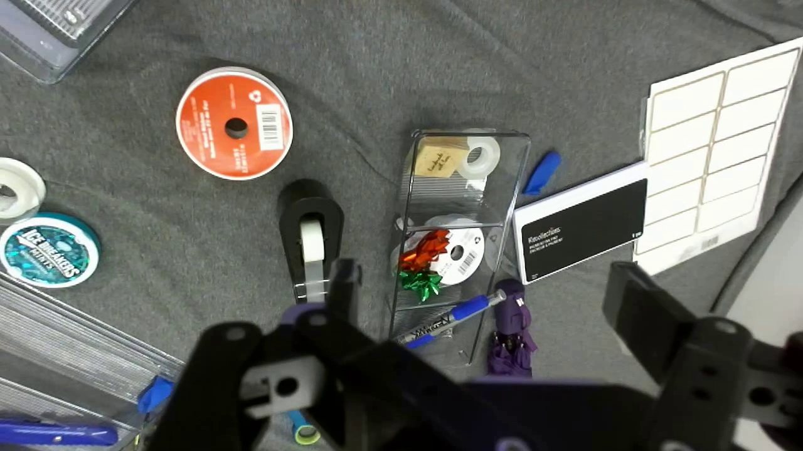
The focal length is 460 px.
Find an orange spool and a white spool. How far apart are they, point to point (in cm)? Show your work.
Orange spool: at (219, 144), depth ≈ 41.8 cm
White spool: at (467, 266), depth ≈ 57.1 cm
Difference in the image plane ≈ 27.6 cm
Depth difference = 57.1 - 41.8 = 15.3 cm
Straight-line distance = sqrt(difference in the image plane^2 + depth difference^2) = sqrt(27.6^2 + 15.3^2) = 31.6 cm
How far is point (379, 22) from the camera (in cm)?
43.0
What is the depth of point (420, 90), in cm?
47.6
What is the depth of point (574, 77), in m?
0.520
